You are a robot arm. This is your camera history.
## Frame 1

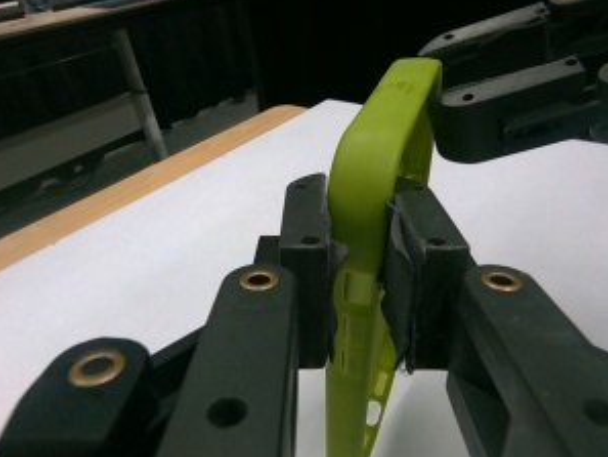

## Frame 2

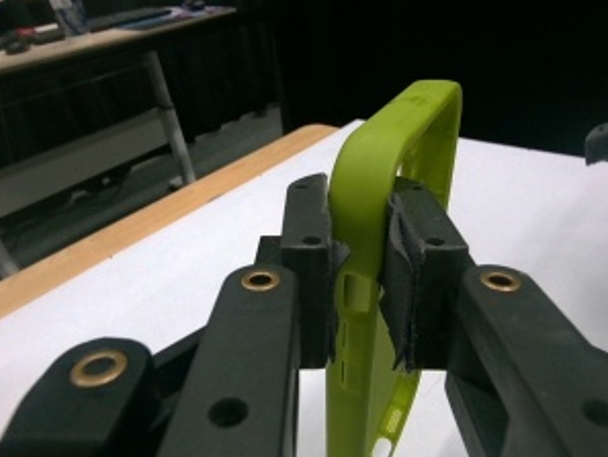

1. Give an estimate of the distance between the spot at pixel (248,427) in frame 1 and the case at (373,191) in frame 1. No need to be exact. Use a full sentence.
distance from the spot at pixel (248,427) in frame 1 to the case at (373,191) in frame 1 is roughly 6 cm
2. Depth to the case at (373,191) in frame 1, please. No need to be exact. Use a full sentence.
The case at (373,191) in frame 1 appears at a camera distance of 10 cm.
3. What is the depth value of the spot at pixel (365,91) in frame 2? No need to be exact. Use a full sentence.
The depth of the spot at pixel (365,91) in frame 2 is 152 cm.
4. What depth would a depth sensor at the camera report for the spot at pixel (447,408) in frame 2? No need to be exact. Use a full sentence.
From the lens, the spot at pixel (447,408) in frame 2 is about 26 cm away.
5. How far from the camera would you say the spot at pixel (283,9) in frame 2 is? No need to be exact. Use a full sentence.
The camera's distance to the spot at pixel (283,9) in frame 2 comes out to 137 cm.
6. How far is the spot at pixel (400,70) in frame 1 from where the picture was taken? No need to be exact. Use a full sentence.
The depth at the spot at pixel (400,70) in frame 1 is 14 cm.
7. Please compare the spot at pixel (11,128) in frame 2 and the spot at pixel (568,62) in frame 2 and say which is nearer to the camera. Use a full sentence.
Of the spot at pixel (11,128) in frame 2 and the spot at pixel (568,62) in frame 2, nearest the camera position is the spot at pixel (568,62) in frame 2.
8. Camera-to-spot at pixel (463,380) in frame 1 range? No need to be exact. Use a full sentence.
The camera is separated from the spot at pixel (463,380) in frame 1 by 8 cm.
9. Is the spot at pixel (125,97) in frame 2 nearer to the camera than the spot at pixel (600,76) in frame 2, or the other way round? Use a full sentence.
Checking the spot at pixel (600,76) in frame 2 against the spot at pixel (125,97) in frame 2, the one with less depth is the spot at pixel (600,76) in frame 2.
